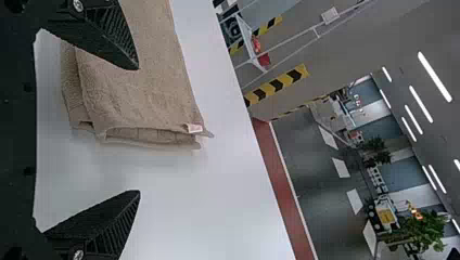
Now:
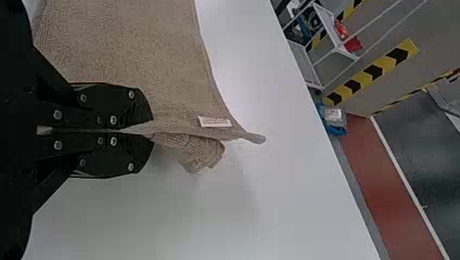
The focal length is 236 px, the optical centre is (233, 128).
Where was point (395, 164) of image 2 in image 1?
[283, 162]
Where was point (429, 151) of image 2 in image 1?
[305, 154]
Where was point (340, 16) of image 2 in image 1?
[256, 32]
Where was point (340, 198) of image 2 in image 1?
[260, 175]
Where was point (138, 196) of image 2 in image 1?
[144, 159]
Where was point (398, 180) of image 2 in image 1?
[284, 175]
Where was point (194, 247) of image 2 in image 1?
[181, 197]
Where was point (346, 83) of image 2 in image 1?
[255, 91]
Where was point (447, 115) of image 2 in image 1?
[319, 127]
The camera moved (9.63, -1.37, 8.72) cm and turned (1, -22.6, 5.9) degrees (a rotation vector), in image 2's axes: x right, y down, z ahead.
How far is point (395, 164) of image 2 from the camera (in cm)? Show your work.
Match in image 1: (283, 162)
Lens distortion: small
With the camera's turn undone = (283, 162) rotated by (-1, 22.6, -5.9) degrees = (400, 161)
Disparity in x = 400 − 395 = 5 px, too small to triangulate
Depth ≈ 260.8 cm
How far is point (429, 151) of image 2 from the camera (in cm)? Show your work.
Match in image 1: (305, 154)
Lens distortion: small
With the camera's turn undone = (305, 154) rotated by (-1, 22.6, -5.9) degrees = (432, 150)
Disparity in x = 432 − 429 = 3 px, too small to triangulate
Depth ≈ 338.0 cm
